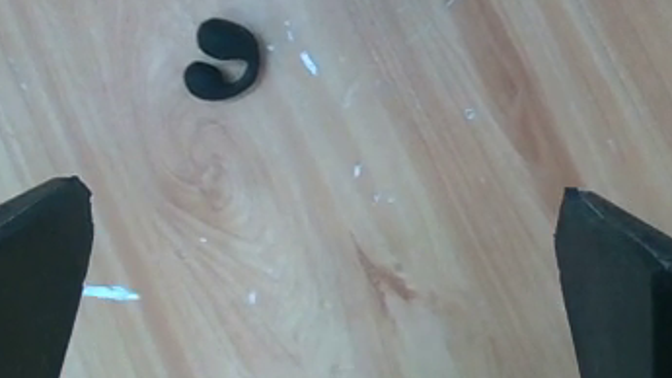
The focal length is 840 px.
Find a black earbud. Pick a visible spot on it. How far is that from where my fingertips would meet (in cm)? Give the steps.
Where the fingertips would meet: pixel (320, 206), depth ≈ 14.9 cm
Black earbud: pixel (226, 41), depth ≈ 26.6 cm
Forward = object depth - fingertip depth = 26.6 - 14.9 = 11.7 cm
Right of the fingertips ≈ -3.4 cm
Down from the fingertips ≈ -3.8 cm
Distance = √(forward² + right² + down²) = √(11.7² + (-3.4)² + (-3.8)²) = 12.8 cm
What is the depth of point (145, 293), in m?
0.280
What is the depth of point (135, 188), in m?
0.281
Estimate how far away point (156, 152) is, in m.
0.280
